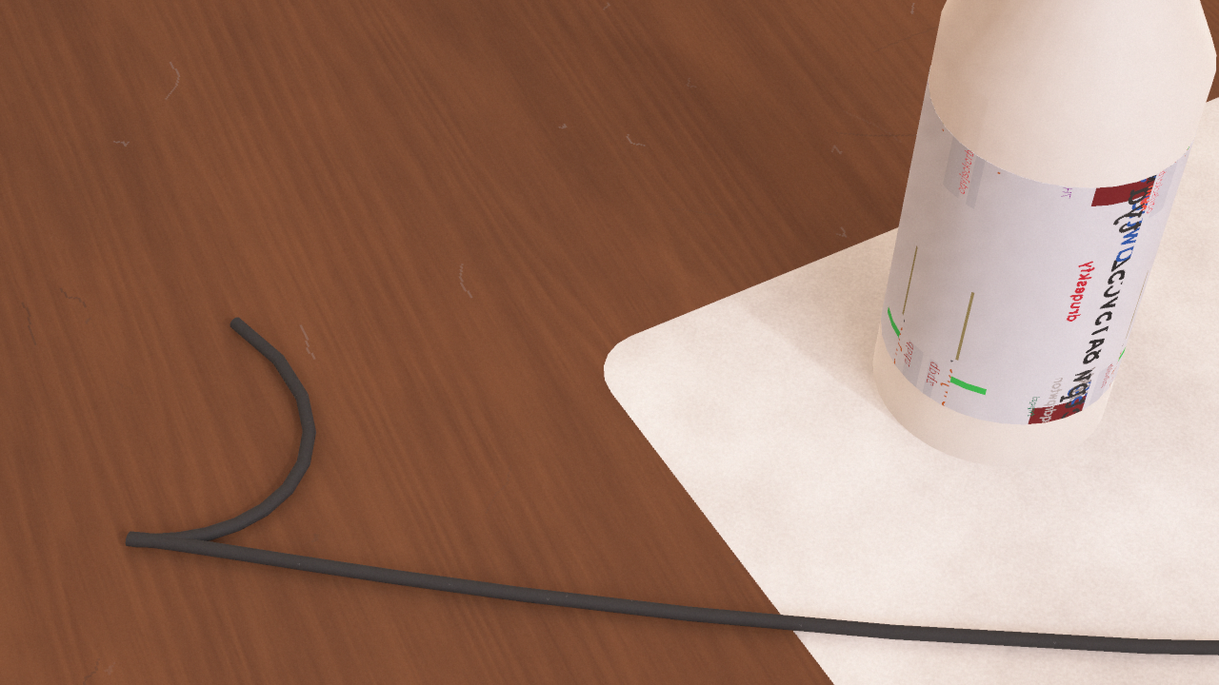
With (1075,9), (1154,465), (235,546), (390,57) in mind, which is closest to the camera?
(1075,9)

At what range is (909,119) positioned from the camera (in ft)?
1.836

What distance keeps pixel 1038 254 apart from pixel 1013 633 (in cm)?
8.1

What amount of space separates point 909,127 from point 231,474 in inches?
8.13

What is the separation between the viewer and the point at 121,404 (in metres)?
0.481

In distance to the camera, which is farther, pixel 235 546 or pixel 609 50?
pixel 609 50

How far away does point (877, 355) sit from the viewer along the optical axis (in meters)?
0.491

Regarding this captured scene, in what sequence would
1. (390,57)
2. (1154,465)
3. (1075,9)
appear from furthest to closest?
(390,57)
(1154,465)
(1075,9)

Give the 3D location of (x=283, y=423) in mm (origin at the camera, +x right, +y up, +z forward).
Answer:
(-75, -19, 479)

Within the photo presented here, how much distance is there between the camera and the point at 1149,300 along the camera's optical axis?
20.35 inches

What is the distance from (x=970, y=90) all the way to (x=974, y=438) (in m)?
0.095

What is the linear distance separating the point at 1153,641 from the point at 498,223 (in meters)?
0.191

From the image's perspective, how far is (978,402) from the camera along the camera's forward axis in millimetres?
465

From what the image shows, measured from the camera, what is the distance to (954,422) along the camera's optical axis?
47.2 cm

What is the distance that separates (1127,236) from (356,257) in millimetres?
190

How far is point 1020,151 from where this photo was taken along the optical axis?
1.351 feet

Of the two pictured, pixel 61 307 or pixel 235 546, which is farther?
pixel 61 307

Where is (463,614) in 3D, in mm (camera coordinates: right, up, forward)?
(-31, -58, 446)

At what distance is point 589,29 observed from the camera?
580 mm

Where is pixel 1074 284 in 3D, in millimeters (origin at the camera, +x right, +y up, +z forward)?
(97, 12, 435)

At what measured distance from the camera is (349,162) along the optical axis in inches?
21.25

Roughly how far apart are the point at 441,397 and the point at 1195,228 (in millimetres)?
200

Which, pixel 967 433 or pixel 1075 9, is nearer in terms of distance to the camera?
pixel 1075 9
